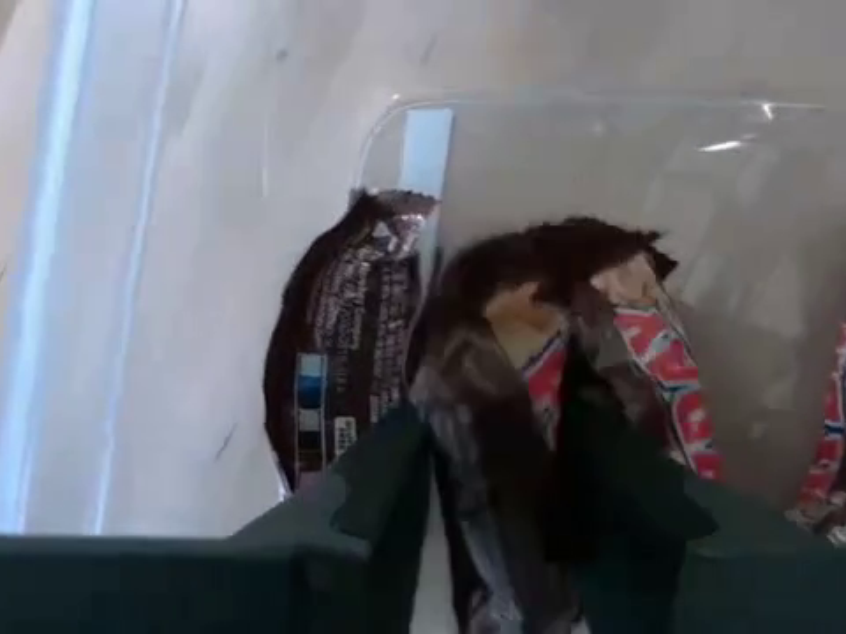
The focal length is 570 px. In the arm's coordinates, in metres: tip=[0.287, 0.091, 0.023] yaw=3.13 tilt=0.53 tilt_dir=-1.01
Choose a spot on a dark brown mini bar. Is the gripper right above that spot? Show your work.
Dark brown mini bar: at (545, 335)
Where the gripper would land: (487, 423)
Error right in the picture ≈ 0.013 m
Error up in the picture ≈ 0.016 m
Picture right, in the arm's axes = (cos(yaw), sin(yaw)) = (cos(3.13), sin(3.13)) = (-1.000, 0.012)
Picture up, in the arm's axes = (-sin(yaw), cos(yaw)) = (-0.012, -1.000)
Move = error right · picture right + error up · picture up = 0.013 · (-1.000, 0.012) + 0.016 · (-0.012, -1.000) = (-0.013, -0.016) m
Target = tip + move = (0.287, 0.091) + (-0.013, -0.016) = (0.274, 0.075) m
Distance to move = √((-0.013)² + (-0.016)²) = 0.021 m
Lined up (within 0.02 m)? 0.021 ≥ 0.02, so no
